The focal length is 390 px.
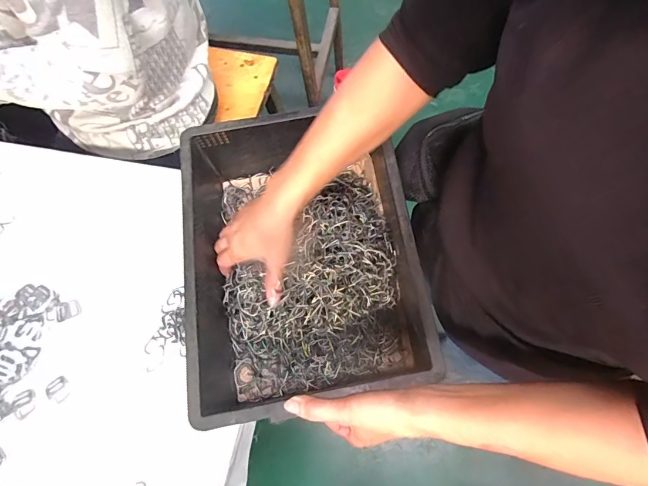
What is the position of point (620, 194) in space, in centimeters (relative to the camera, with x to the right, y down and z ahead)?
(13.7, -2.2, 17.2)

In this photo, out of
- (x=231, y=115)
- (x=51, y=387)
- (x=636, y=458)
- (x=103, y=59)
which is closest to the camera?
(x=636, y=458)

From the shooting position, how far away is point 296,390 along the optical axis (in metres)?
0.467

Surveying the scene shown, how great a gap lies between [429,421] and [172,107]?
0.611 m

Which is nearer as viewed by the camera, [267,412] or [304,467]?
[267,412]

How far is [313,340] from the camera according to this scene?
45.5cm

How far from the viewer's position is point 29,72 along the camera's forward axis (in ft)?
1.622

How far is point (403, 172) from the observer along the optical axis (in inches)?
18.63

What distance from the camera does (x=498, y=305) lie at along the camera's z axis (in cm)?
35.3

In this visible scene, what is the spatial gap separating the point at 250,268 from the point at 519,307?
306 mm

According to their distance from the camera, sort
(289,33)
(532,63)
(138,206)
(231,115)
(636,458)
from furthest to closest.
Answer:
(289,33)
(231,115)
(138,206)
(636,458)
(532,63)

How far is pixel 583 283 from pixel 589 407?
0.487ft

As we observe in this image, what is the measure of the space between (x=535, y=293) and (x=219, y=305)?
0.357 metres

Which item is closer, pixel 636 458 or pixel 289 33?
pixel 636 458

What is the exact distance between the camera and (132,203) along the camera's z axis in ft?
1.968

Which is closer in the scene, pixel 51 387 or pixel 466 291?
pixel 466 291

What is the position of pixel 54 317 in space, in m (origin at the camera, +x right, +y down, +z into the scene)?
(-0.354, 0.099, 0.550)

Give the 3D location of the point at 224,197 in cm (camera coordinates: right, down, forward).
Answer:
(-13.7, -6.3, 56.1)

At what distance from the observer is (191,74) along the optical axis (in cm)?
69.1

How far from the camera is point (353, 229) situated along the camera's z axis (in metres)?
0.481

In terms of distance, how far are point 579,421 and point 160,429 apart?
0.448 m

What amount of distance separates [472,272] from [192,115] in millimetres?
571

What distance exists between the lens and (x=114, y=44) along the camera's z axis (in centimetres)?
46.3
